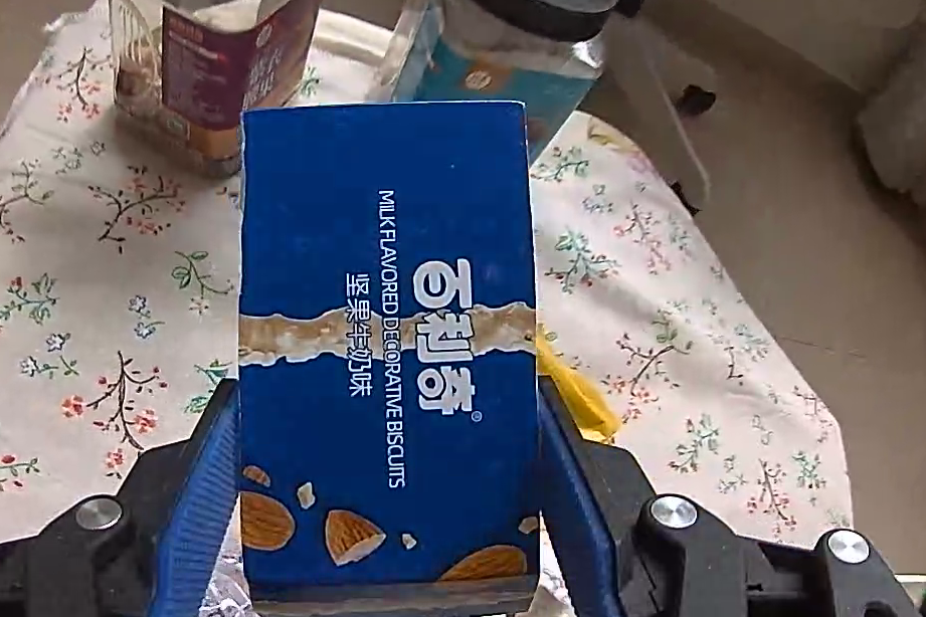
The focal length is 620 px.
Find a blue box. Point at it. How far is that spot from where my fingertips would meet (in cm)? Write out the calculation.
Where the fingertips would meet: at (385, 403), depth ≈ 13.1 cm
Blue box: at (385, 327), depth ≈ 10.7 cm
Ahead = object depth − fingertip depth = 10.7 − 13.1 = -2.4 cm
Right of the fingertips ≈ 0.0 cm
Down from the fingertips ≈ -2.0 cm
Total distance = √(ahead² + right² + down²) = √((-2.4)² + 0.0² + (-2.0)²) = 3.1 cm
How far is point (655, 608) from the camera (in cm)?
6.2
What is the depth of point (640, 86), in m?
0.813
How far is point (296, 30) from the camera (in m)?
0.306
